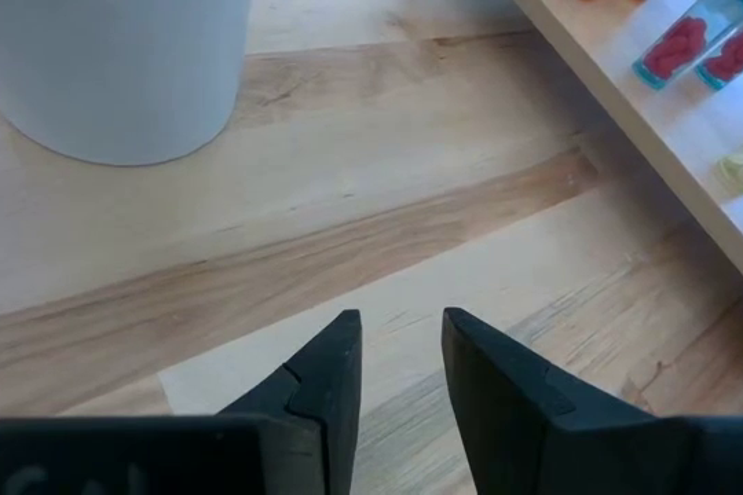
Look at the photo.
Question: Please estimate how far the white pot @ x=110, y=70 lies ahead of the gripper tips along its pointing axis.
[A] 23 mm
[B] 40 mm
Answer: [B]

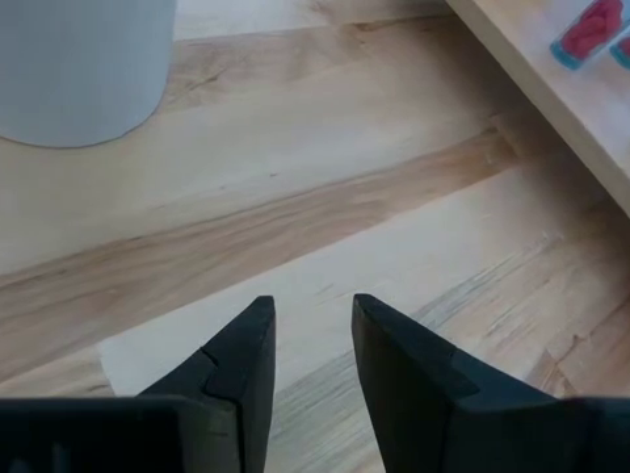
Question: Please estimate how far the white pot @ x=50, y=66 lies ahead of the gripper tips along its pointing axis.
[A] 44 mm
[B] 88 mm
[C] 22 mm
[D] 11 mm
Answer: [A]

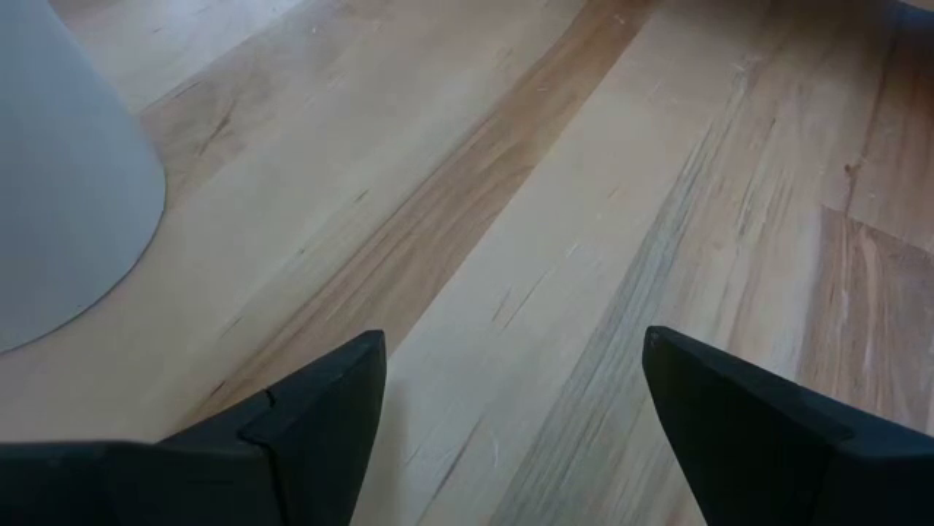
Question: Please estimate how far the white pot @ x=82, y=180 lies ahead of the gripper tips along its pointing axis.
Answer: 16 mm

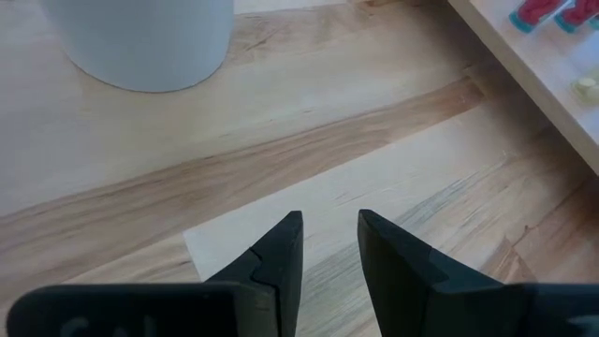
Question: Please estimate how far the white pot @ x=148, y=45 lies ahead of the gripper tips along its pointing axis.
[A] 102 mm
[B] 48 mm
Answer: [B]

